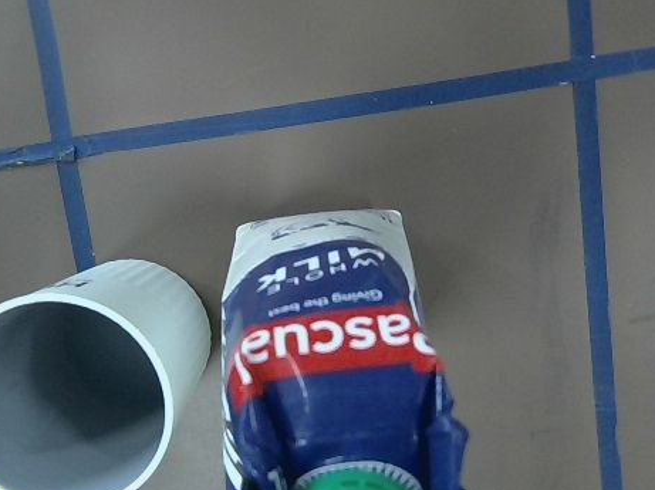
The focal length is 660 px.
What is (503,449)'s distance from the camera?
1.075ft

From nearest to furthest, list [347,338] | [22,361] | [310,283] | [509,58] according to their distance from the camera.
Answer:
[347,338], [310,283], [22,361], [509,58]

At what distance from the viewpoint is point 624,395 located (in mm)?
323

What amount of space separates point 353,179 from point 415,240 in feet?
0.136

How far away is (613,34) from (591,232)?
0.088 metres

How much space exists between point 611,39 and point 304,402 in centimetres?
24.4

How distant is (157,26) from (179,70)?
0.072ft

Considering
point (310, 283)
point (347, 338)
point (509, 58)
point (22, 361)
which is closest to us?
point (347, 338)

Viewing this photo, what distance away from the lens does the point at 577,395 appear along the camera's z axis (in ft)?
1.061

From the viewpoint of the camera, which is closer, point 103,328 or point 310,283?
point 310,283

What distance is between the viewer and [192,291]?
1.027ft

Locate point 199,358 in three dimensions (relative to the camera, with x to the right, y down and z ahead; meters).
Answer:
(-0.057, 0.051, 0.290)

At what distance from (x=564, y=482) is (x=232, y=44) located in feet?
0.873

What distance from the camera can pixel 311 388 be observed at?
13.7cm

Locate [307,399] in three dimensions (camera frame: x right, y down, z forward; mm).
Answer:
(-4, 32, 136)

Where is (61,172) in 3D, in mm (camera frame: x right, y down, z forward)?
(-127, -35, 314)

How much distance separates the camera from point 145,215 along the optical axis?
0.316m

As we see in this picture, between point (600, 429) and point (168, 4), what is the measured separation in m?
0.288

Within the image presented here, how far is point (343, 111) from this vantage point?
30.7cm

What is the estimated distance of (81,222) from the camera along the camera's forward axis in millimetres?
317

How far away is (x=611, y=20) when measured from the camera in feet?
0.984

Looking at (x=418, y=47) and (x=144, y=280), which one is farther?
(x=418, y=47)

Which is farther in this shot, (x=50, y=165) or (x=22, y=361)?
(x=50, y=165)
